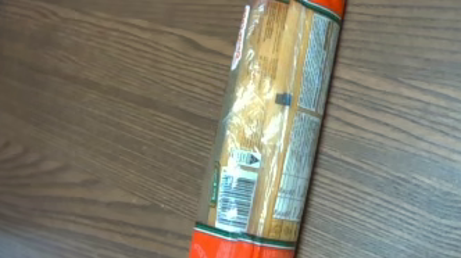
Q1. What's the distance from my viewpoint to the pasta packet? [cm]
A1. 31.8 centimeters

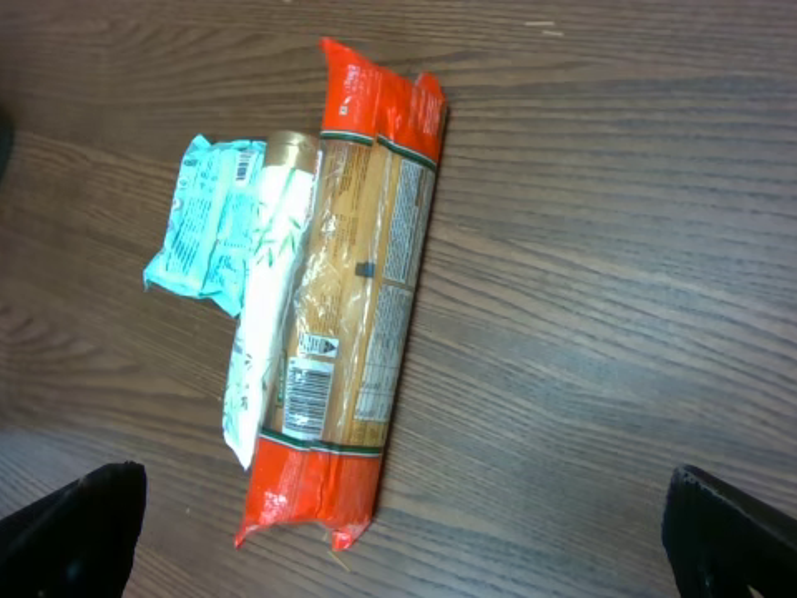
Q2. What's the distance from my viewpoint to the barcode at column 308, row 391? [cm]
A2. 30.6 centimeters

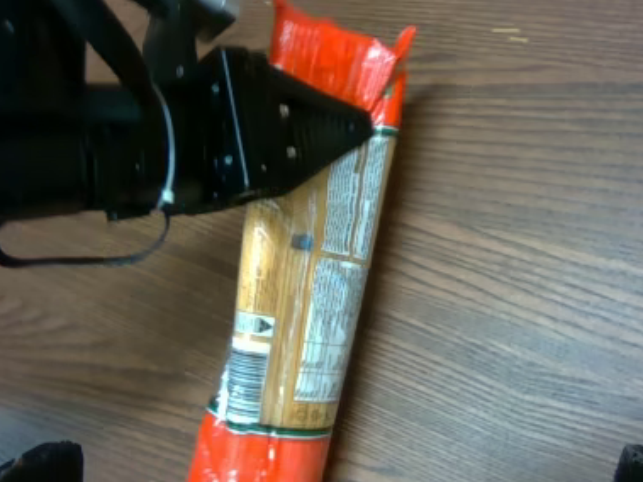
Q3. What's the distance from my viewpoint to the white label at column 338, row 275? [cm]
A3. 31.6 centimeters

